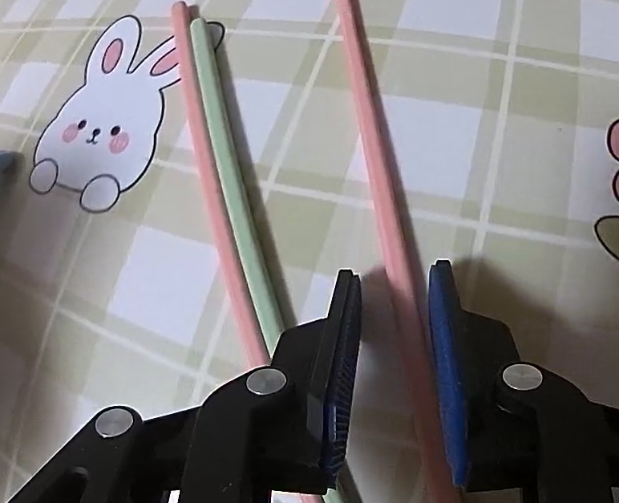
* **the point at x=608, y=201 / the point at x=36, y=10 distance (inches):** 12
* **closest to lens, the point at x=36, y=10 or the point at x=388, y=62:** point at x=388, y=62
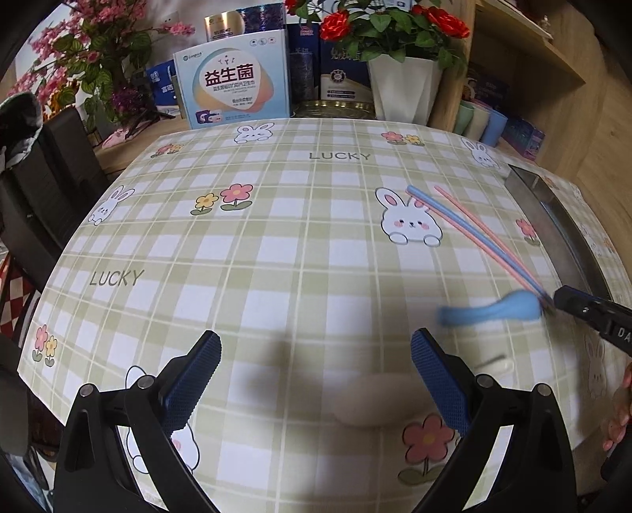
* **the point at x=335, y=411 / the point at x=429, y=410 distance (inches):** 3
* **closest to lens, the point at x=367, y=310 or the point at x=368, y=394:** point at x=368, y=394
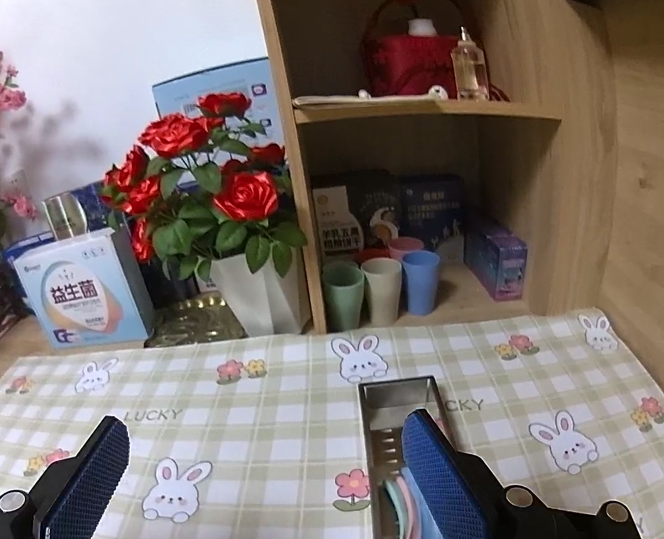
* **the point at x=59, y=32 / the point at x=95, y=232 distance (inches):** 23
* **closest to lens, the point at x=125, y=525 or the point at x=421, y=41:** point at x=125, y=525
